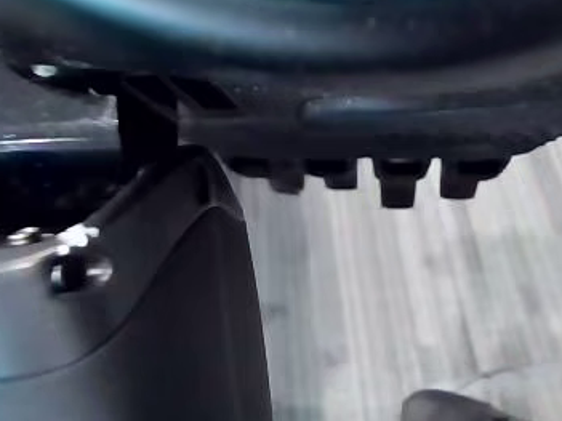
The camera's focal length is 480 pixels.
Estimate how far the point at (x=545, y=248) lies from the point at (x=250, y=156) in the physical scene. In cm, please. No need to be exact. approximately 50 centimeters
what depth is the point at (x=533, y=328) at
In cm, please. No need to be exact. approximately 47 centimeters
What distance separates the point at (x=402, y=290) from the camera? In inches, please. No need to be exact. approximately 21 inches
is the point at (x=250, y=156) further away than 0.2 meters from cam no
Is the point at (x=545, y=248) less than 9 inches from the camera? no
